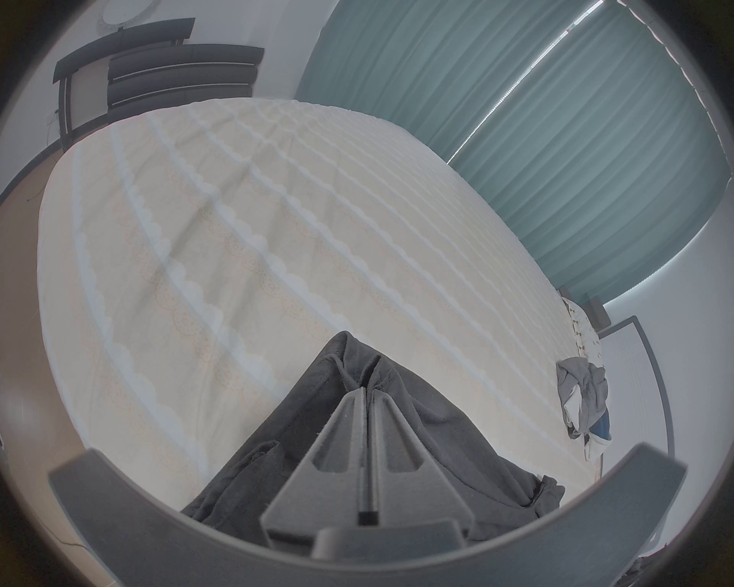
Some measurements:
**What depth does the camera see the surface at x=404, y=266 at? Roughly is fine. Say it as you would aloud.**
two hundred seventy-nine millimetres

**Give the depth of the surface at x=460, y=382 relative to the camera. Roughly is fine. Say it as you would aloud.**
two hundred twenty-three millimetres

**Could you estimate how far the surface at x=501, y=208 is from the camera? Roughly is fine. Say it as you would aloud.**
one thousand one hundred forty-two millimetres

